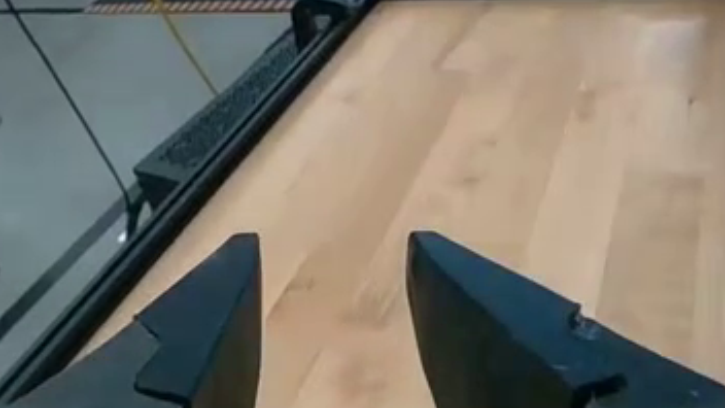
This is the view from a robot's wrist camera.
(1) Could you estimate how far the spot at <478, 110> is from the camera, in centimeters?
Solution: 58.0
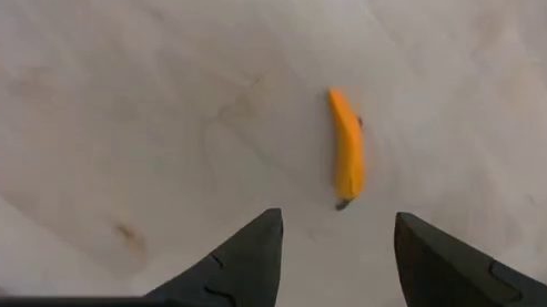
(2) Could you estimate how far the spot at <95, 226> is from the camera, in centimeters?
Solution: 18.8
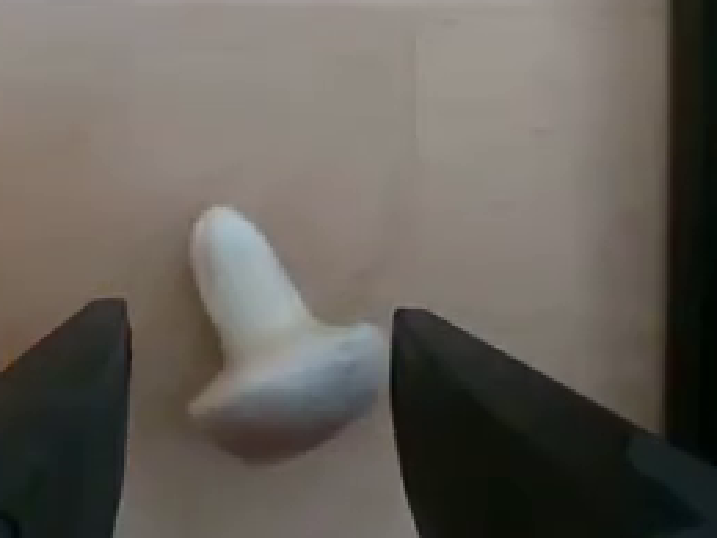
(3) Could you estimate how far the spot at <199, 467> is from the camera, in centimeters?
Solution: 13.5
